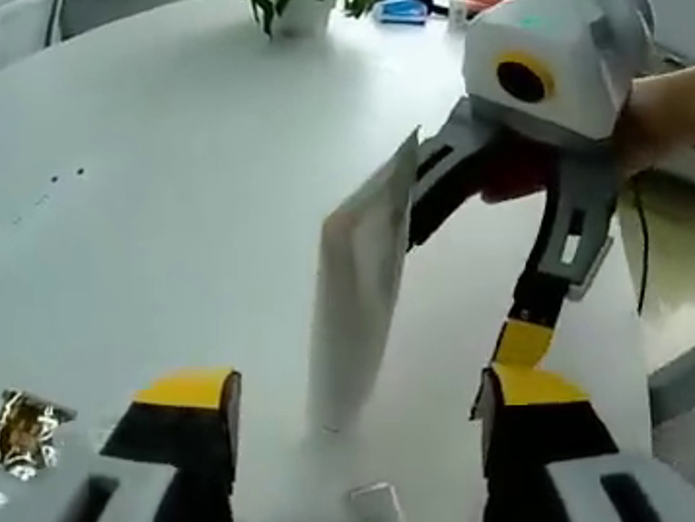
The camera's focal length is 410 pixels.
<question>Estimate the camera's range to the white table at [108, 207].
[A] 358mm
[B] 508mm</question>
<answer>A</answer>
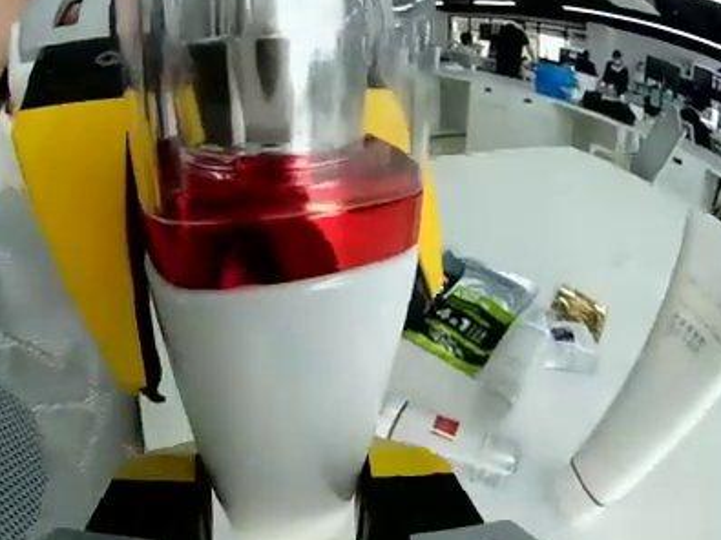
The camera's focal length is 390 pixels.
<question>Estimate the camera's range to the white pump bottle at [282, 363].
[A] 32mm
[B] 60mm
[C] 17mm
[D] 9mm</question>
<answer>B</answer>
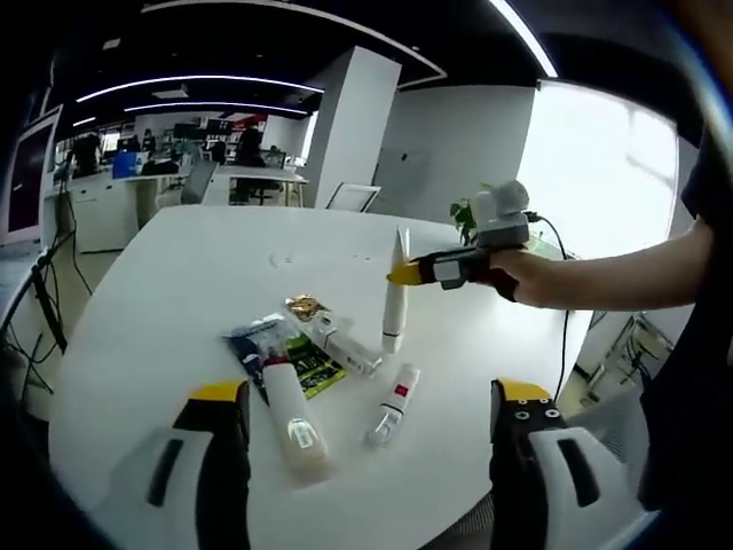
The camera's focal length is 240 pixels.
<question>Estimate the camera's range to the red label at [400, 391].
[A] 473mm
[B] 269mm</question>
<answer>B</answer>
